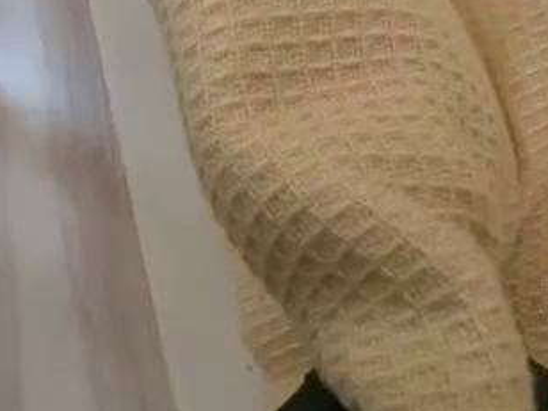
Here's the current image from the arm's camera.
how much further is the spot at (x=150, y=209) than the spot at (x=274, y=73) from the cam 2.8 inches
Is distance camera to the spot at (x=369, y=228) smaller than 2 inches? no
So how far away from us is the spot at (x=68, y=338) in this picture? 6.2 inches
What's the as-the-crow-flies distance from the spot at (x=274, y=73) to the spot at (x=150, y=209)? 3.2 inches
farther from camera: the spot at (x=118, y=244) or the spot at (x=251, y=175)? the spot at (x=118, y=244)
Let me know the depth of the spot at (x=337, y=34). 3.6 inches
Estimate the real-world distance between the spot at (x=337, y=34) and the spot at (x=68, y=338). 4.3 inches
